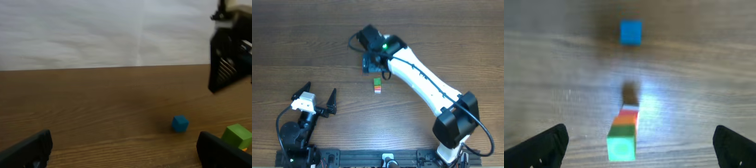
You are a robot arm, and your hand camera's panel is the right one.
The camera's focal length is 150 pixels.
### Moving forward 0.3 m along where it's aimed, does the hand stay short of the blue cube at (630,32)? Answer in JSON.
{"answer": false}

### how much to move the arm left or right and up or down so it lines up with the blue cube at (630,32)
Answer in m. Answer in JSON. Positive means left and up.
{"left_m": 0.015, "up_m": 0.041}

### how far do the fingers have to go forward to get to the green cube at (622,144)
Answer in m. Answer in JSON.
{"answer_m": 0.034}

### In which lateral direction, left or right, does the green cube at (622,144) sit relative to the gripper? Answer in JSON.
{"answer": "left"}

